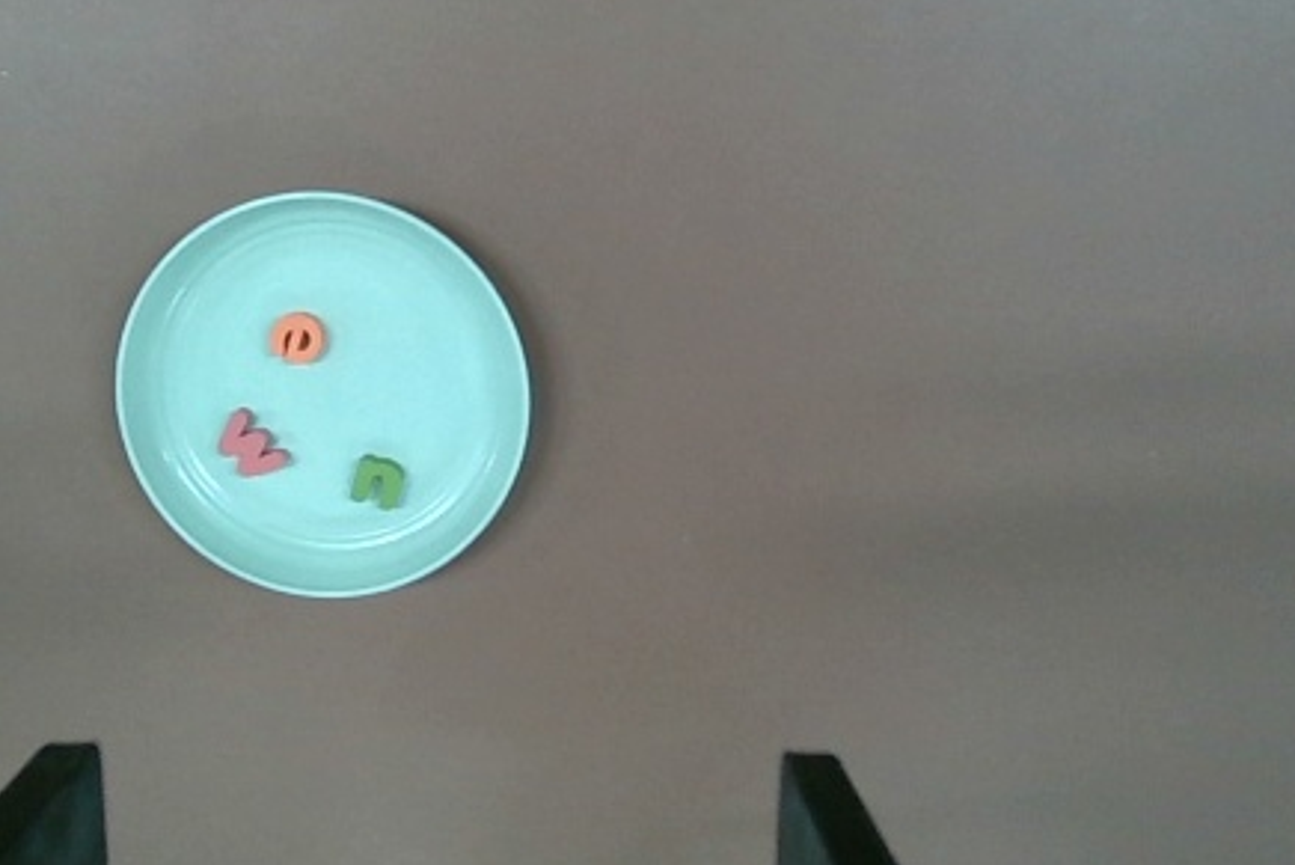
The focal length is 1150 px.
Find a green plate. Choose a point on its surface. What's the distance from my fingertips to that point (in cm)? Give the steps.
Where the fingertips would meet: at (451, 777), depth ≈ 16.4 cm
Green plate: at (179, 429), depth ≈ 56.8 cm
Forward = object depth − fingertip depth = 56.8 − 16.4 = 40.4 cm
Right of the fingertips ≈ -16.1 cm
Down from the fingertips ≈ -2.5 cm
Distance = √(forward² + right² + down²) = √(40.4² + (-16.1)² + (-2.5)²) = 43.6 cm
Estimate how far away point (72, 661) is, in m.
0.607
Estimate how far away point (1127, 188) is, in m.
0.528
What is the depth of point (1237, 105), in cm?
51.8
